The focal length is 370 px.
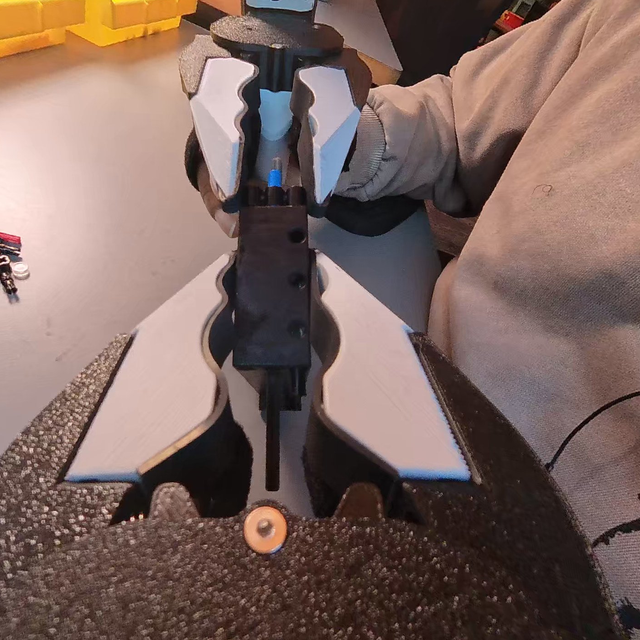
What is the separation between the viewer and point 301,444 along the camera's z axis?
8.11 inches

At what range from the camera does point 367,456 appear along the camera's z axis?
0.070 m

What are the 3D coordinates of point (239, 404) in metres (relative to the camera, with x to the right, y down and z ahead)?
(-0.048, 0.046, 0.203)

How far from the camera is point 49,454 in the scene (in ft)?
0.202

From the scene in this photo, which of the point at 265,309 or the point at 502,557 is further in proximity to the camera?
the point at 265,309

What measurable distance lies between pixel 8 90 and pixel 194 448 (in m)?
0.382

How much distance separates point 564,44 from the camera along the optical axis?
295mm

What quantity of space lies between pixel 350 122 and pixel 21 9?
1.118ft

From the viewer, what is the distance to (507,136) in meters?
0.329

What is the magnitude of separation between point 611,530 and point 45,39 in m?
0.564

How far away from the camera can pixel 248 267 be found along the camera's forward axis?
0.120 m

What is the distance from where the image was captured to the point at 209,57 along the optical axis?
168 mm

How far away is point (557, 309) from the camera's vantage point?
23.4 cm

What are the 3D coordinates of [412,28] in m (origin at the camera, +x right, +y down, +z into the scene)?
(0.257, -0.865, 1.075)

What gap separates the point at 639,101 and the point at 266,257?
0.792ft

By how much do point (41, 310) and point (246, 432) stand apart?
0.128 metres

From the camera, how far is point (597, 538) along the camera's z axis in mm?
191

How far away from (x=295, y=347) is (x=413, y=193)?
0.337 meters

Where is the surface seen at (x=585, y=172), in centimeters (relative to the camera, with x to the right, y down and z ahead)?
(15.2, -8.8, 23.4)
